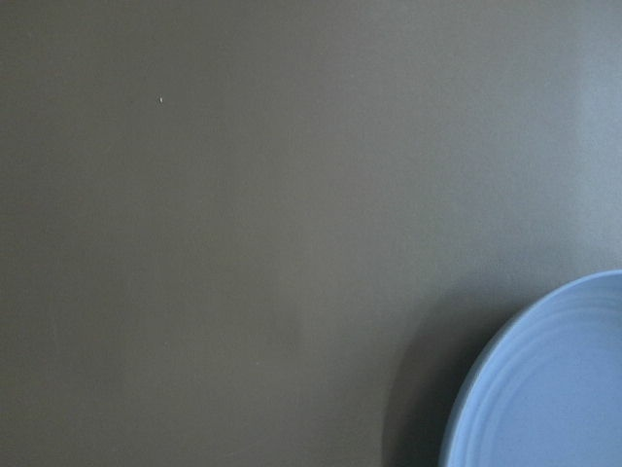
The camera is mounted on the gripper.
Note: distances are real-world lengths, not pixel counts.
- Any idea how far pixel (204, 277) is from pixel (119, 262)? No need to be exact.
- Approximately 0.04 m
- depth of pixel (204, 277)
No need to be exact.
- Approximately 0.22 m
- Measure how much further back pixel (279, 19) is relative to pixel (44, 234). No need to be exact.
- Approximately 0.04 m
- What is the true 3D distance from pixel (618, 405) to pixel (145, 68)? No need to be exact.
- Approximately 0.32 m
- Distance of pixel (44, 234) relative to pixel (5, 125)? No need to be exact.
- Approximately 0.05 m
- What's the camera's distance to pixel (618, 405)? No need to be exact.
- Approximately 0.27 m
